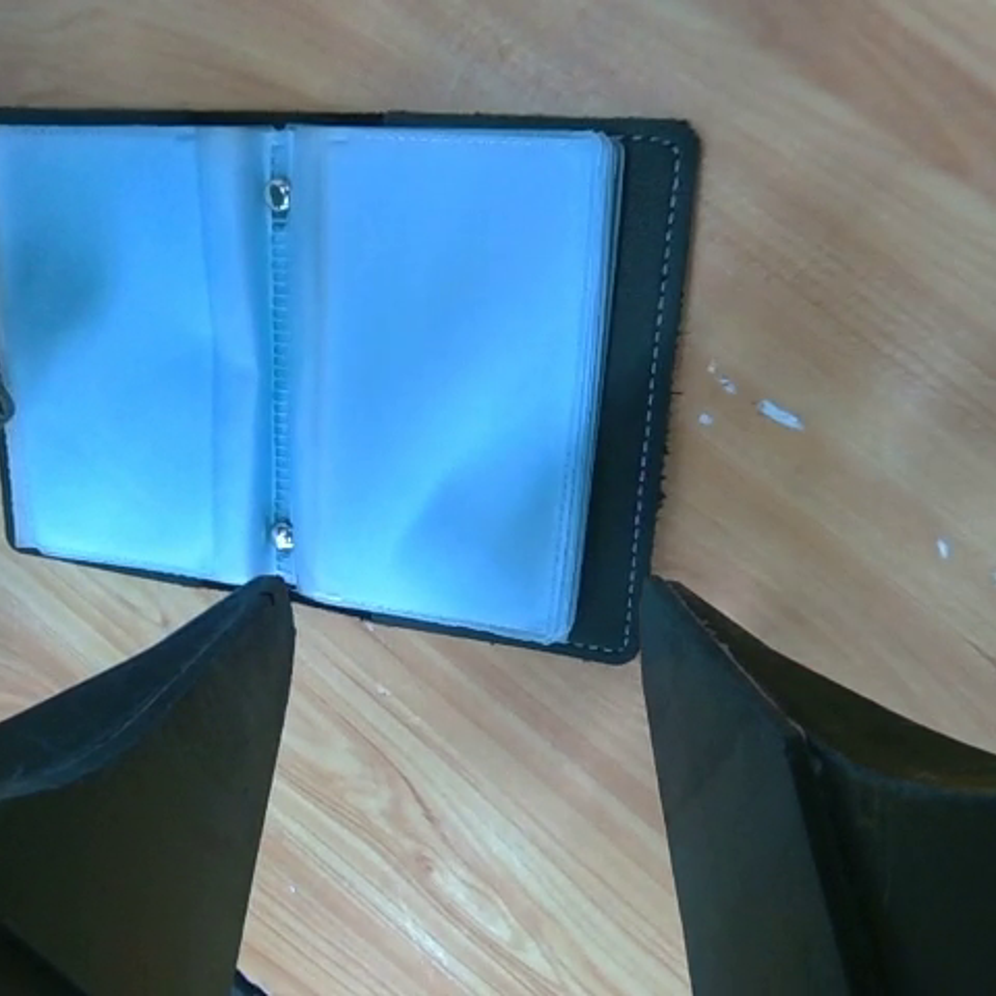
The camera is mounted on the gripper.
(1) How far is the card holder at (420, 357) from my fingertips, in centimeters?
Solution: 4.9 centimeters
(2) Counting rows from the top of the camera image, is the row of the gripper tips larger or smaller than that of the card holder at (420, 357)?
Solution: larger
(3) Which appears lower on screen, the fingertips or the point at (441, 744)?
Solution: the point at (441, 744)
